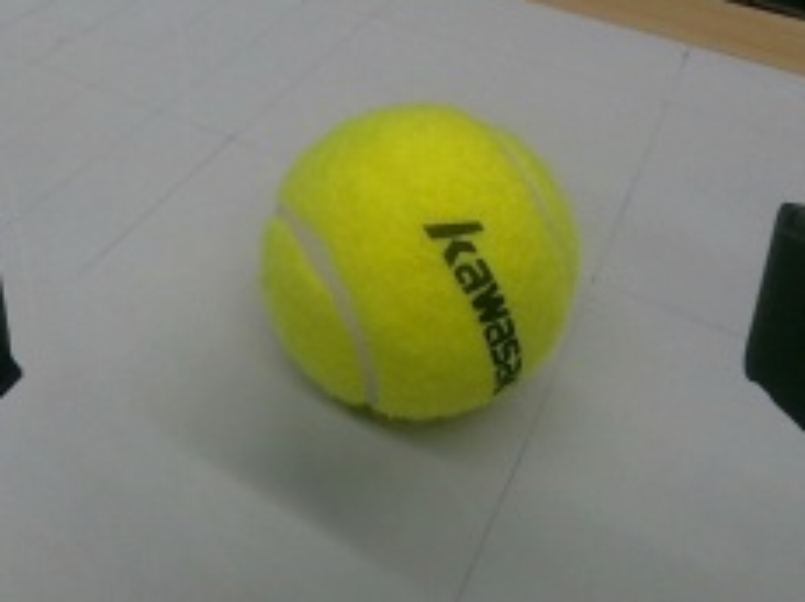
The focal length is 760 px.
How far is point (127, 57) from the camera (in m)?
0.29
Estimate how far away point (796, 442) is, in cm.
17.5
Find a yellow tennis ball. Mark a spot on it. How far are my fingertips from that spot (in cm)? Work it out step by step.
Where the fingertips would meet: at (373, 254), depth ≈ 11.2 cm
Yellow tennis ball: at (421, 264), depth ≈ 13.6 cm
Forward = object depth − fingertip depth = 13.6 − 11.2 = 2.4 cm
Right of the fingertips ≈ 1.0 cm
Down from the fingertips ≈ 0.3 cm
Straight-line distance = √(forward² + right² + down²) = √(2.4² + 1.0² + 0.3²) = 2.6 cm
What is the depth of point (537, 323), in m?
0.14
